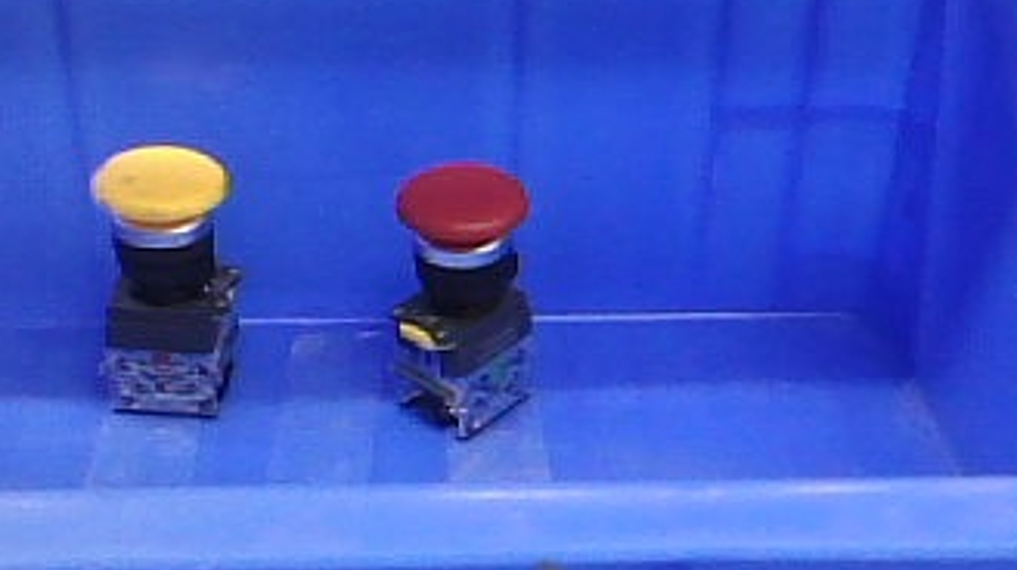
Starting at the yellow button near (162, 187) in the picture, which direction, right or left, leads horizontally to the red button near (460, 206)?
right
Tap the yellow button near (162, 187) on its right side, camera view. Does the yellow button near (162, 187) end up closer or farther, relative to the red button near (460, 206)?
farther
